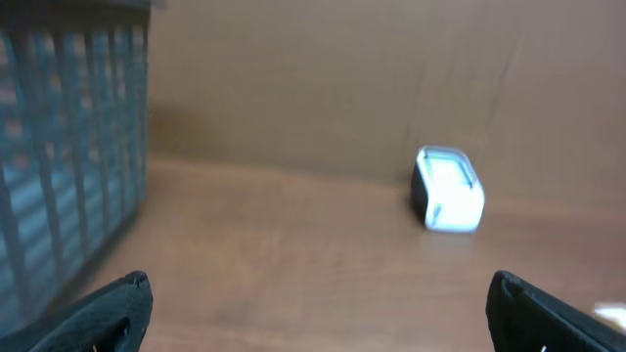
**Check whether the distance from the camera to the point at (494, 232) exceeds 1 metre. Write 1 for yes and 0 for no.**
0

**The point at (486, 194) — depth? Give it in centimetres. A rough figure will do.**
65

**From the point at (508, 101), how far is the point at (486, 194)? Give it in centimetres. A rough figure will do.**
19

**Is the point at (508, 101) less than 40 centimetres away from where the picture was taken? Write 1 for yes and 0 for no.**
0

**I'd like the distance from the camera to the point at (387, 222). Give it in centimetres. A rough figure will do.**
51

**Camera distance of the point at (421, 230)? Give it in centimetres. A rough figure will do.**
50

